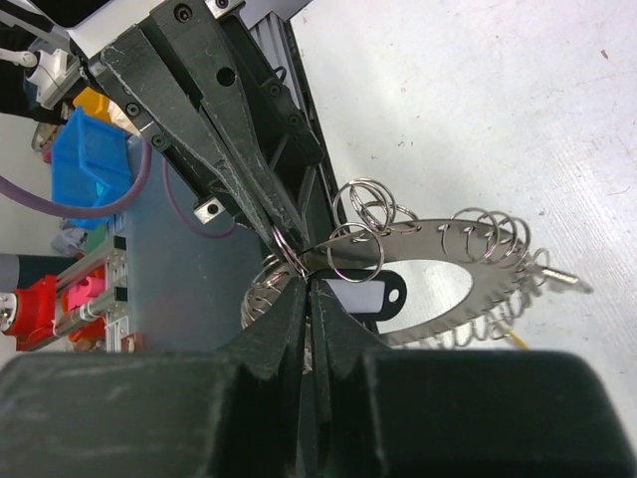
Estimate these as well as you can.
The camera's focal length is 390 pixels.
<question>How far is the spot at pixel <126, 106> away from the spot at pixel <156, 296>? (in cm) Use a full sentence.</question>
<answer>Taking depth into account, the spot at pixel <126, 106> and the spot at pixel <156, 296> are 65.1 centimeters apart.</answer>
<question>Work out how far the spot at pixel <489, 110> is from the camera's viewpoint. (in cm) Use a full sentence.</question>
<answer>The estimated depth of the spot at pixel <489, 110> from the camera is 47.6 centimeters.</answer>
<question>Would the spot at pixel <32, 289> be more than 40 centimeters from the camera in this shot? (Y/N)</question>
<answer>Y</answer>
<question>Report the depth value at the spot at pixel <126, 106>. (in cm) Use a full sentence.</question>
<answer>Measured from the camera, the spot at pixel <126, 106> is 18.4 centimeters away.</answer>
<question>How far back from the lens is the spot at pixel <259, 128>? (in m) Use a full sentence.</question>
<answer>In this image, the depth of the spot at pixel <259, 128> is roughly 0.197 meters.</answer>
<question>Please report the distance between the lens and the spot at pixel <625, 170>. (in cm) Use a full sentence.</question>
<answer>From the lens, the spot at pixel <625, 170> is about 38.4 centimeters away.</answer>
